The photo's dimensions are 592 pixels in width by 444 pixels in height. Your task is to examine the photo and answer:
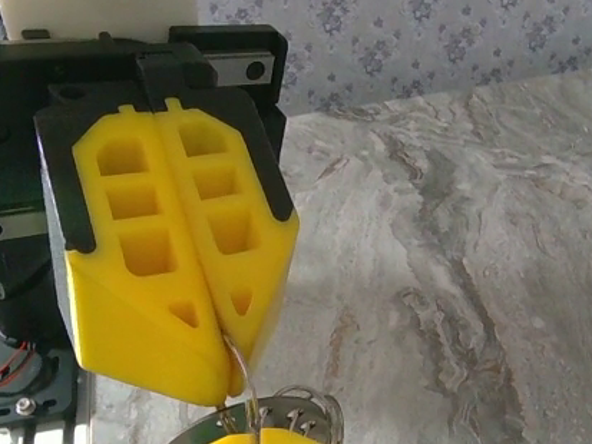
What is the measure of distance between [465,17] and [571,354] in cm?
47.0

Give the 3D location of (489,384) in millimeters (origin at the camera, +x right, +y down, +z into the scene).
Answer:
(144, 122, 425)

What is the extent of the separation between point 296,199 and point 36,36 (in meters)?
0.450

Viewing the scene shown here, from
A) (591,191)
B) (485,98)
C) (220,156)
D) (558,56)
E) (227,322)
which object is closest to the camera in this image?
(227,322)

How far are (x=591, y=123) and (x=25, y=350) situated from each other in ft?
2.123

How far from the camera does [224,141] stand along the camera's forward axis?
13.0cm

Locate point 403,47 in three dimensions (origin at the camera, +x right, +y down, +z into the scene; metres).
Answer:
(0.137, -0.224, 0.747)

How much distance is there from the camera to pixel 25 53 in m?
0.130

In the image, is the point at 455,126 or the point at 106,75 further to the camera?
the point at 455,126

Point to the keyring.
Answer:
[251, 403]

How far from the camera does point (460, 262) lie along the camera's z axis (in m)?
0.518

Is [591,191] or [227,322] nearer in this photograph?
[227,322]

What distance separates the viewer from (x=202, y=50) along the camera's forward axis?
0.532 feet

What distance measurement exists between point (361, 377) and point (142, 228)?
0.350 m

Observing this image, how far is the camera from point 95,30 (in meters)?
0.150

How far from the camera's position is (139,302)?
0.339 feet

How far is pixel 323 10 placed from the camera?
2.249 ft

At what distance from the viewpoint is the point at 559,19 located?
2.563 ft
